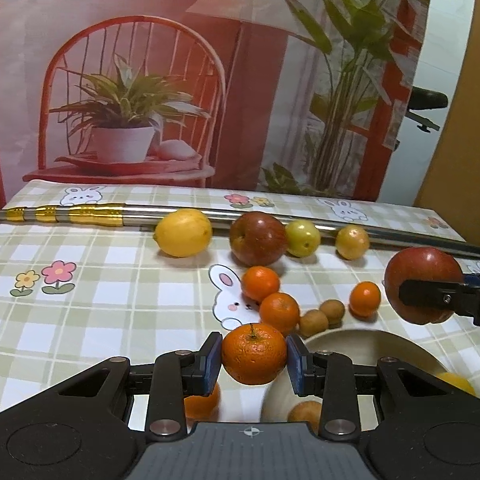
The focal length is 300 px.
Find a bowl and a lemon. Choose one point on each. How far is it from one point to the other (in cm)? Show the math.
Bowl: pixel (362, 342), depth ≈ 25.2 cm
Lemon: pixel (183, 233), depth ≈ 30.3 cm
Offset across the image ≈ 20.1 cm
Depth offset = 30.3 - 25.2 = 5.1 cm
Straight-line distance = √(offset across the image² + depth offset²) = √(20.1² + 5.1²) = 20.7 cm
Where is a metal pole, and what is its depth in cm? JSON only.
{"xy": [218, 217], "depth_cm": 37.4}
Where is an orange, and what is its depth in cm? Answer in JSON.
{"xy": [254, 354], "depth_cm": 13.2}
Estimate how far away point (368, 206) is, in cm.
57.4
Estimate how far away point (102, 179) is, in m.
0.601
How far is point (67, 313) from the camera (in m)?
0.237
